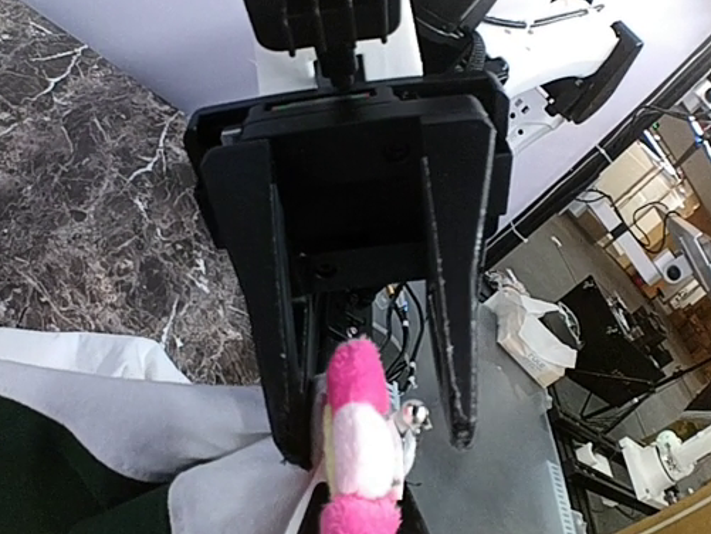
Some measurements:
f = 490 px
**the spot at pixel x=109, y=159 vs the spot at pixel x=581, y=413, which is further away**
spot at pixel x=581, y=413

**the spot at pixel x=686, y=358 vs the spot at pixel x=136, y=327, which is further away**
spot at pixel x=686, y=358

**the spot at pixel x=71, y=218 vs the spot at pixel x=158, y=243, which is further away**
spot at pixel x=158, y=243

